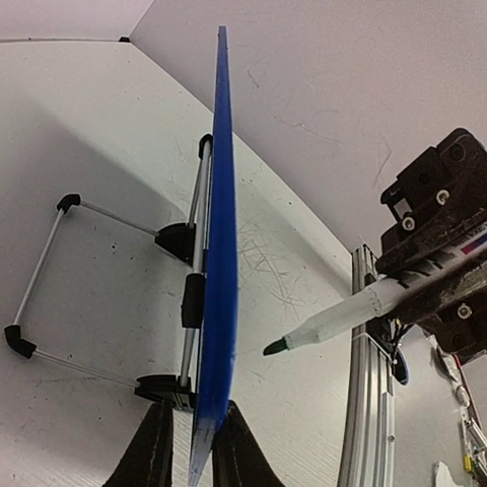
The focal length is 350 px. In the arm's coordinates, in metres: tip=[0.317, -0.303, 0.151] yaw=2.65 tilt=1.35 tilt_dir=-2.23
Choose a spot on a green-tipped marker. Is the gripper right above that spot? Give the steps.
Green-tipped marker: at (342, 317)
Spot straight below the gripper: (61, 464)
Error right in the image ≈ 0.016 m
Error up in the image ≈ 0.014 m
Image right, in the arm's axes = (cos(yaw), sin(yaw)) = (cos(2.65), sin(2.65)) = (-0.882, 0.472)
Image up, in the arm's axes = (-sin(yaw), cos(yaw)) = (-0.472, -0.882)
Move = error right × image right + error up × image up = 0.016 × (-0.882, 0.472) + 0.014 × (-0.472, -0.882) = (-0.021, -0.005) m
Target = tip + move = (0.317, -0.303) + (-0.021, -0.005) = (0.296, -0.308) m
Distance to move = √((-0.021)² + (-0.005)²) = 0.022 m
Lined up (within 0.02 m)? 0.022 ≥ 0.02, so no
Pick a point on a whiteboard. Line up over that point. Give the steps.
Whiteboard: at (217, 233)
Spot straight below the gripper: (61, 464)
Error right in the image ≈ -0.028 m (as if seen from straight overhead; perspective puts the point's pixel right of the landing spot)
Error up in the image ≈ 0.017 m
Image right, in the arm's axes = (cos(yaw), sin(yaw)) = (cos(2.65), sin(2.65)) = (-0.882, 0.472)
Image up, in the arm's axes = (-sin(yaw), cos(yaw)) = (-0.472, -0.882)
Move = error right × image right + error up × image up = -0.028 × (-0.882, 0.472) + 0.017 × (-0.472, -0.882) = (0.017, -0.028) m
Target = tip + move = (0.317, -0.303) + (0.017, -0.028) = (0.334, -0.331) m
Distance to move = √(0.017² + (-0.028)²) = 0.033 m
Already lined up (within 0.02 m)? 0.033 ≥ 0.02, so no
